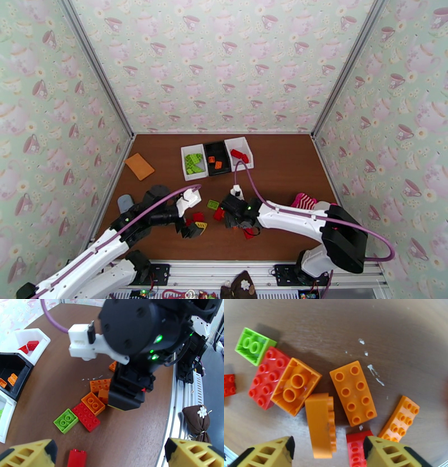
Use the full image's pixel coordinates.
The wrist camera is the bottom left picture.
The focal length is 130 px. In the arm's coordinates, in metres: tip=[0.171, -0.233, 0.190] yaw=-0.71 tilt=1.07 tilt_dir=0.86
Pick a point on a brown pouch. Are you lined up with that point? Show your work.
Brown pouch: pixel (198, 420)
Going straight down, the gripper lands at: (108, 458)
Offset right in the image ≈ 0.223 m
Offset up in the image ≈ 0.058 m
Image right, in the arm's axes = (cos(yaw), sin(yaw)) = (cos(-0.71), sin(-0.71)) = (0.758, -0.652)
Image up, in the arm's axes = (-sin(yaw), cos(yaw)) = (0.652, 0.758)
Move = offset right · image right + offset up · image up = 0.223 · (0.758, -0.652) + 0.058 · (0.652, 0.758) = (0.207, -0.101) m
Goal = tip + move = (0.171, -0.233) + (0.207, -0.101) = (0.378, -0.334) m
Distance to move = √(0.207² + (-0.101)²) = 0.230 m
Lined up (within 0.02 m)? 0.230 ≥ 0.02, so no
